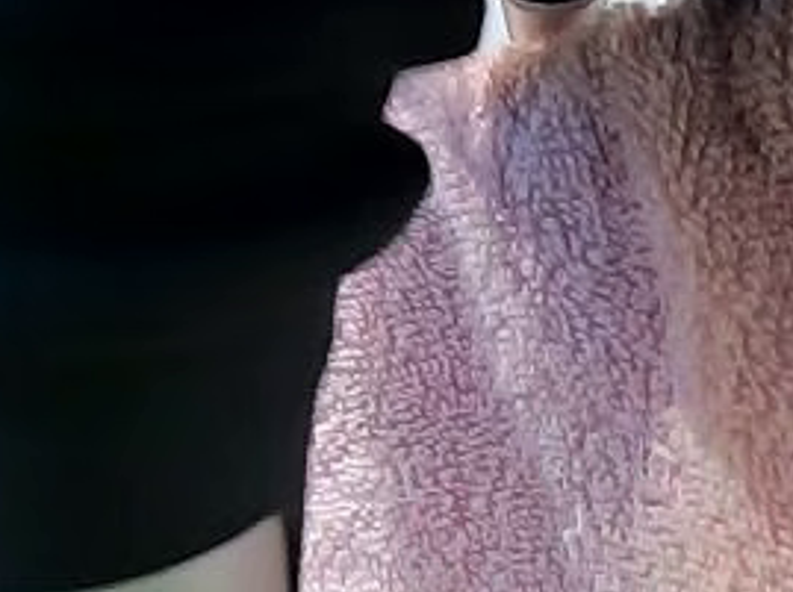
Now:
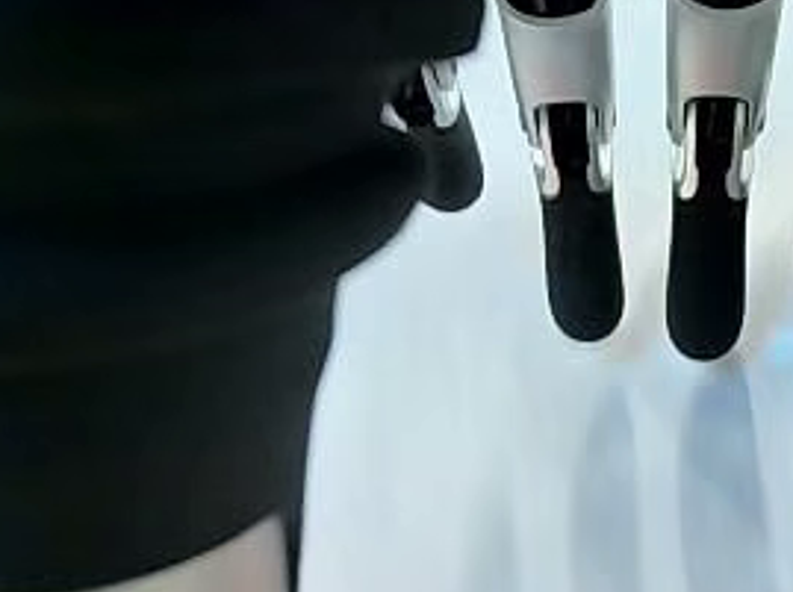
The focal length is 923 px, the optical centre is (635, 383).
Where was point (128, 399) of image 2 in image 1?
on the gripper
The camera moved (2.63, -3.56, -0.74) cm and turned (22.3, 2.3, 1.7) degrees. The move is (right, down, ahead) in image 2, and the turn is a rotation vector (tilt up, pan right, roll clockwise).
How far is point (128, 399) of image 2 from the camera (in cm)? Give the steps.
Match in image 1: it moves with the camera, so can't triangulate
Estimated depth: about 5.6 cm
